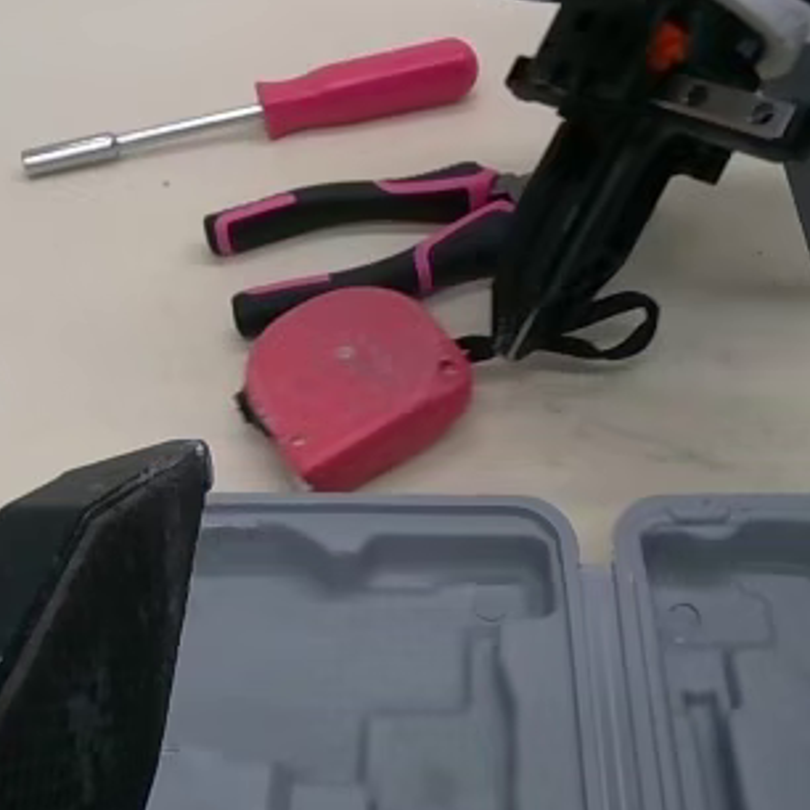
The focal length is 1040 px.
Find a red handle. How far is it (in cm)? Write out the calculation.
Position in the image: (419, 78)
Edges: (262, 110), (477, 64)
Size in the image = sqrt((477 - 262)^2 + (110 - 64)^2) = 220 px
Real size ≈ 8.6 cm
Depth = focal length * real size / size in the image = 1040 * 8.6 / 220 = 40.7 cm
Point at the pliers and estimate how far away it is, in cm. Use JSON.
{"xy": [467, 197], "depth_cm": 35.4}
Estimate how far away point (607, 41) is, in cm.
26.7
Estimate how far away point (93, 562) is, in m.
0.072
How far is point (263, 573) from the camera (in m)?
0.253
